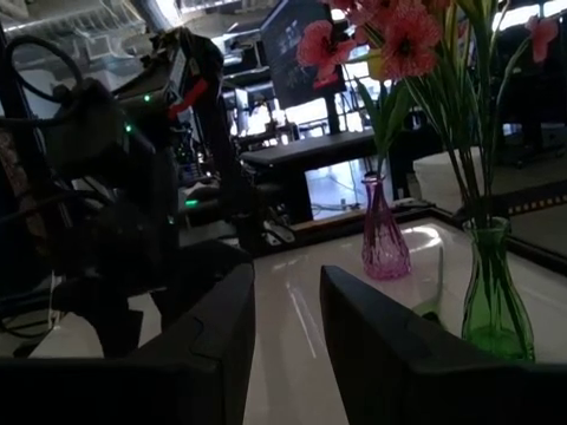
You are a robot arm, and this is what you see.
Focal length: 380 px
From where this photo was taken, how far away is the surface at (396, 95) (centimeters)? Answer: 50.2
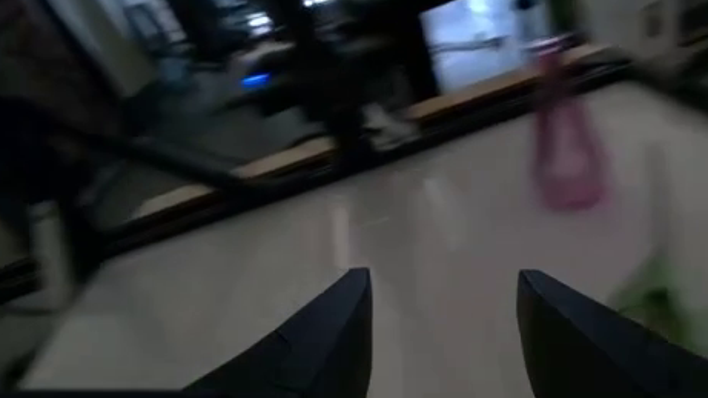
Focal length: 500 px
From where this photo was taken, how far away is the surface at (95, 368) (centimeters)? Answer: 47.8
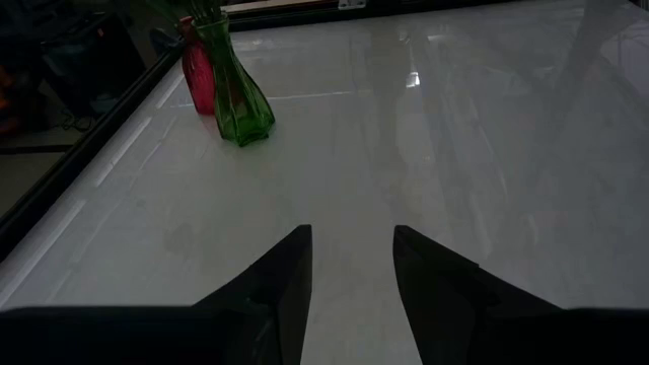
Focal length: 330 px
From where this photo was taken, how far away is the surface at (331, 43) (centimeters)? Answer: 53.8
